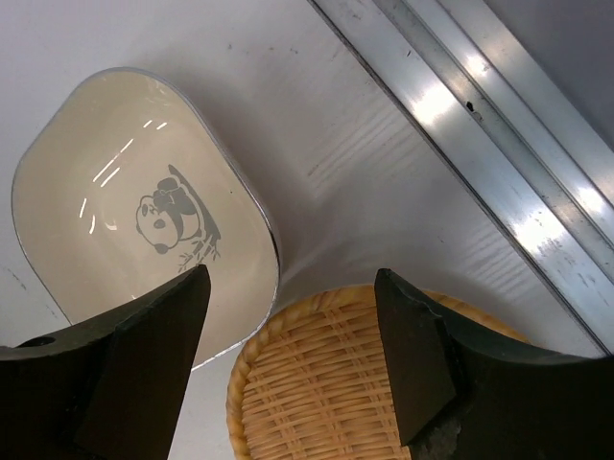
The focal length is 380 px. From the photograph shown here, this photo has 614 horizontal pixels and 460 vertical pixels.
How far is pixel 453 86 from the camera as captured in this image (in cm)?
15.9

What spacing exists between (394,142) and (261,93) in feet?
0.227

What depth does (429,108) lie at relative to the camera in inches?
6.47

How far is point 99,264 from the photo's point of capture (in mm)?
243

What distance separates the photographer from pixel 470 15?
151 millimetres

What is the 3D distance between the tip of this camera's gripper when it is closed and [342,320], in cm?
4.5

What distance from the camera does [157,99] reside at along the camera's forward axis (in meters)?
0.202

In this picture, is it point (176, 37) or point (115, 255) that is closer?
point (176, 37)

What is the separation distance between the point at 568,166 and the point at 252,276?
15.7 centimetres

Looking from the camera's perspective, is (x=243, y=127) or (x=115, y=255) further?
(x=115, y=255)

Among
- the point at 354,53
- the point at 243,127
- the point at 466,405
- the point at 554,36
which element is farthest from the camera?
the point at 243,127

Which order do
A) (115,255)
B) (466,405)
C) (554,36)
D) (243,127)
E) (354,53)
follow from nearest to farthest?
(466,405)
(554,36)
(354,53)
(243,127)
(115,255)

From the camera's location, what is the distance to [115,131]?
21.5cm

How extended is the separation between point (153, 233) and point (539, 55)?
0.693 feet

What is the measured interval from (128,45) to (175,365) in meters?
0.176

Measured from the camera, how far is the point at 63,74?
21.7cm

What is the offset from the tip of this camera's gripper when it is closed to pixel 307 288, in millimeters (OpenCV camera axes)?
(6, 12, 52)

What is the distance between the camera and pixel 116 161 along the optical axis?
0.721 ft

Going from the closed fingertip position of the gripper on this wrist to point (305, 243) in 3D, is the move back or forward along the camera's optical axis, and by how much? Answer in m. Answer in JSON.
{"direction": "forward", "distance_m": 0.046}

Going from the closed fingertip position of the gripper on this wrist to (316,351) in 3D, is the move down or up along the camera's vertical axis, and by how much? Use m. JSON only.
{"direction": "down", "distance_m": 0.043}

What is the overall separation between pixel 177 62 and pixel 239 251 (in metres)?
0.104

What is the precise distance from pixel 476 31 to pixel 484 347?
5.27 inches

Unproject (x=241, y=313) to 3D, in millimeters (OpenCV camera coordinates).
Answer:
(-38, 45, 215)

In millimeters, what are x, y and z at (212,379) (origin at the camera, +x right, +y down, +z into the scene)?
(-60, 91, 236)

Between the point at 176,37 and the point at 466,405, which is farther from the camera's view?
the point at 176,37

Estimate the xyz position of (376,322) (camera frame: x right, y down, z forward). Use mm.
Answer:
(32, 41, 176)

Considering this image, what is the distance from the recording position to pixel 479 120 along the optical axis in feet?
0.522
